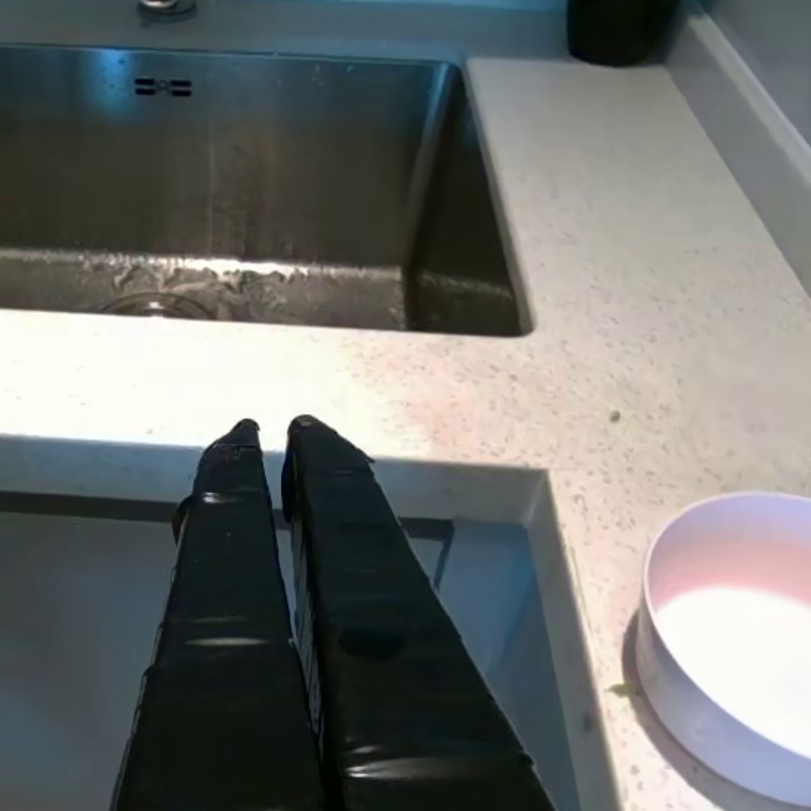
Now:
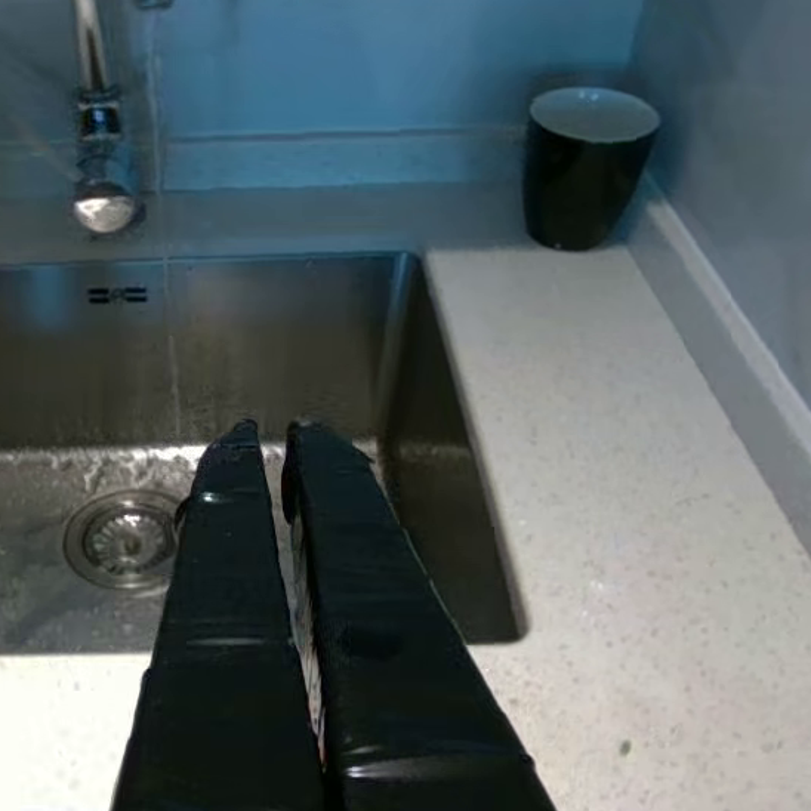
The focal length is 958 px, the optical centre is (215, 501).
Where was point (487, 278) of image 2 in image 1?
[526, 81]
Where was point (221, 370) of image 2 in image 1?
[256, 178]
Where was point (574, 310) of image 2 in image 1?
[606, 108]
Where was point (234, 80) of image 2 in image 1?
out of view
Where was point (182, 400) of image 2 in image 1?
[217, 206]
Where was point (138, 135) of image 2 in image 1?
out of view
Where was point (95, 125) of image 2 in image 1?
out of view
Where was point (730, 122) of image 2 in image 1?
out of view
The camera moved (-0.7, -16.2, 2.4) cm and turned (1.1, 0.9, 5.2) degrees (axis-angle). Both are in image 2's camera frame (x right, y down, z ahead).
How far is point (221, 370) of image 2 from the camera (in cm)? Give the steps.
Same point in image 1: (256, 178)
Lens distortion: small
With the camera's turn undone = (256, 178) rotated by (-1.1, -0.9, -5.2) degrees = (212, 197)
Disparity in y = 197 - 370 = -173 px
Pixels from centre = 197 - 501 = -304 px
Depth = (focal length * move down - pixels from centre * move ahead) / disparity = (958 * (-16.2) - (-304) * 2.4) / (-173) = (-15519.6 - (-729.6)) / (-173) = -14790 / (-173) = 85.5 cm
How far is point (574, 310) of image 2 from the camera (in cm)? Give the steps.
Same point in image 1: (606, 108)
Lens distortion: small
With the camera's turn undone = (606, 108) rotated by (-1.1, -0.9, -5.2) degrees = (550, 99)
Disparity in y = 99 - 310 = -211 px
Pixels from centre = 99 - 501 = -402 px
Depth = (focal length * move down - pixels from centre * move ahead) / disparity = (958 * (-16.2) - (-402) * 2.4) / (-211) = (-15519.6 - (-964.8)) / (-211) = -14554.8 / (-211) = 69.0 cm
